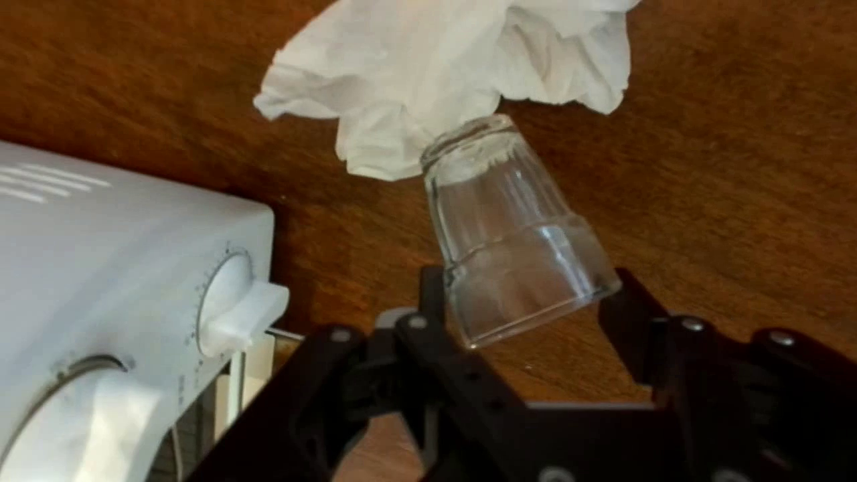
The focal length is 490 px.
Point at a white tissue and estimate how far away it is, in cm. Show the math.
Pixel: (397, 65)
Endpoints: (261, 90), (623, 90)
Span in pixels = 623 - 261 = 362 px
Physical span ≈ 13.5 cm
Distance = focal length * physical span / span in pixels = 490 * 13.5 / 362 = 18.3 cm
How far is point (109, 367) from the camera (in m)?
0.13
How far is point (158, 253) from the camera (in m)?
0.15
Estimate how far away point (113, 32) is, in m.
0.22
